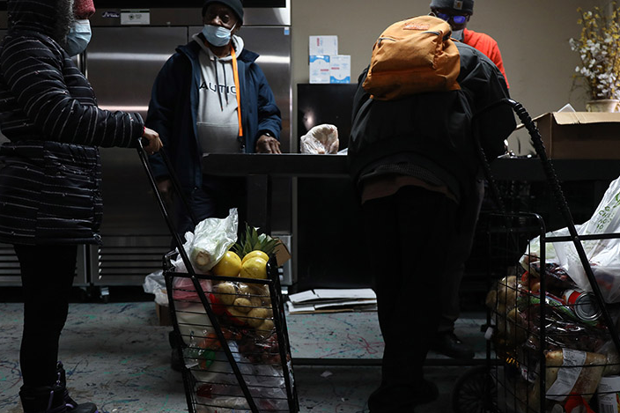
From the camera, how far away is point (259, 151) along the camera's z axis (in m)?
2.57

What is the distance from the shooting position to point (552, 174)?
49.0 inches

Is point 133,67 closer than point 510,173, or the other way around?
point 510,173

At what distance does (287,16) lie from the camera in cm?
370

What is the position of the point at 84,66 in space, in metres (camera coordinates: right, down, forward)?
(-1.47, -0.92, 3.68)

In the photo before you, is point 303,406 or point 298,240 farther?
point 298,240

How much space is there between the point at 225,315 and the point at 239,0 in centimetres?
167

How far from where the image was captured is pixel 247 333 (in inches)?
55.1

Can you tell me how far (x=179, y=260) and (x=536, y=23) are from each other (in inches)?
142

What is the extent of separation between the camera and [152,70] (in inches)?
145

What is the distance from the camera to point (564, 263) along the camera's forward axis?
4.51ft

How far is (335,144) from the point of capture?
109 inches

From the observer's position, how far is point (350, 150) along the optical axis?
1.60 meters

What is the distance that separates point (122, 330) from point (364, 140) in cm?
192

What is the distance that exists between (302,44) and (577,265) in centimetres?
316

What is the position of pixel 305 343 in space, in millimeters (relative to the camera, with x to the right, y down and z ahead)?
(-23, 637, 2590)

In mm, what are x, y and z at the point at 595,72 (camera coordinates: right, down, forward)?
(1721, -805, 3390)

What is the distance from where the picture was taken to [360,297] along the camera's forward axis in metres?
3.37

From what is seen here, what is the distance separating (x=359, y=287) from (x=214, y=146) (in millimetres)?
1542

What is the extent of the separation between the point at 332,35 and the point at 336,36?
4 cm

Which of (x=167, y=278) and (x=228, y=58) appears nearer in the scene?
(x=167, y=278)

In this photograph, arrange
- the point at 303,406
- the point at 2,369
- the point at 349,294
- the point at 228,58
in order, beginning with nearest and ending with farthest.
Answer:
the point at 303,406 → the point at 2,369 → the point at 228,58 → the point at 349,294

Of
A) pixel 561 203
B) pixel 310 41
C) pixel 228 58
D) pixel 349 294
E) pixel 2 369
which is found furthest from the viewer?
pixel 310 41
